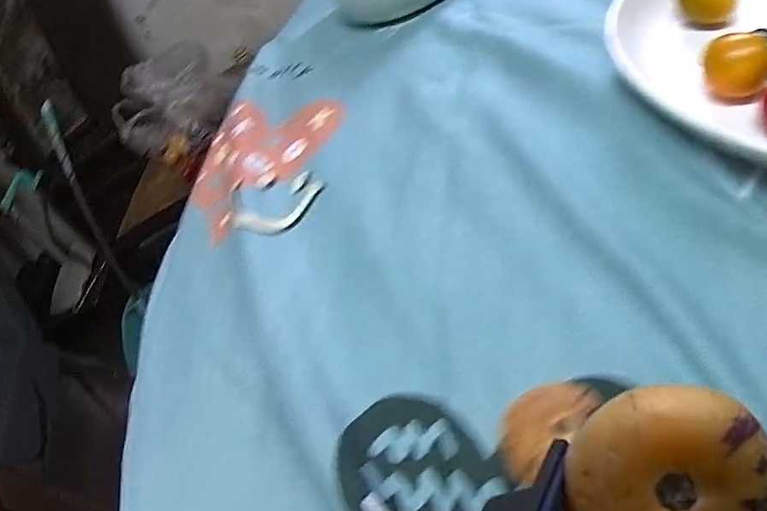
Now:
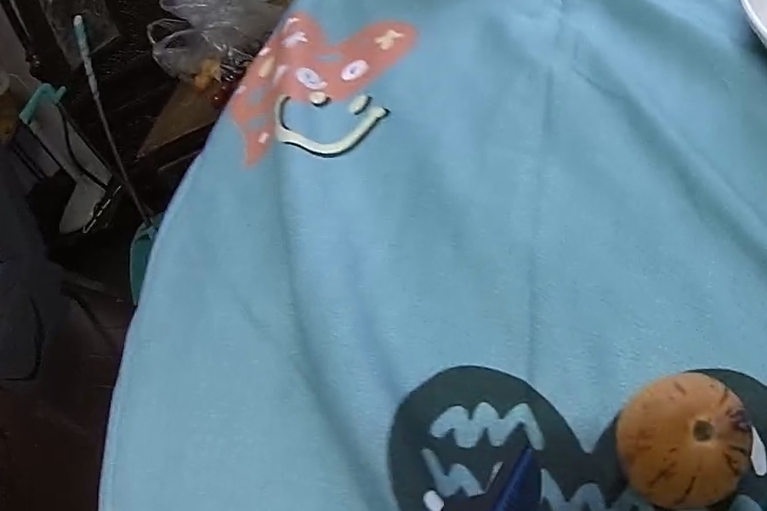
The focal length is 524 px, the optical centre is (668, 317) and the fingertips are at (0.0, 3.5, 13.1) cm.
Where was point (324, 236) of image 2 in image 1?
[278, 302]
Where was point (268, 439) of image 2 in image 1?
[250, 472]
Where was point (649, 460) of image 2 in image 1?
[518, 454]
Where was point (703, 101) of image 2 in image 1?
[581, 140]
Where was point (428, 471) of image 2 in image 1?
[366, 483]
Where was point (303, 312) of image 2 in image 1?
[268, 366]
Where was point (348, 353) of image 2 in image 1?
[301, 395]
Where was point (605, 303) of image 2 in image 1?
[500, 331]
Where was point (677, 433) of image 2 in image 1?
[539, 431]
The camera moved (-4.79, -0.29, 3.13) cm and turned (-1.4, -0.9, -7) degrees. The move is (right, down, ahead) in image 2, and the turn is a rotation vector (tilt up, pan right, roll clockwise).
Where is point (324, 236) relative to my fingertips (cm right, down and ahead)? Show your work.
Same point in image 1: (278, 302)
Lens distortion: too large to triangulate
Depth ~ 18.9 cm
Right of the camera ~ -14.9 cm
Down from the camera ~ -3.5 cm
From the fingertips = (right, down, depth) - fingertips = (-14.9, -3.5, 18.9) - (0.0, 3.5, 13.1) = (-14.9, -7.0, 5.8) cm
Would closing now pinch that exact spot? no
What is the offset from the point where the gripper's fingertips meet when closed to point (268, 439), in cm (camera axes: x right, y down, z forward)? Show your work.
Same point in image 1: (250, 472)
Lens distortion: too large to triangulate
Depth ~ 15.7 cm
Right of the camera ~ -15.7 cm
Down from the camera ~ 4.8 cm
From the fingertips = (right, down, depth) - fingertips = (-15.7, 4.8, 15.7) - (0.0, 3.5, 13.1) = (-15.7, 1.3, 2.6) cm
Would closing now pinch that exact spot? no
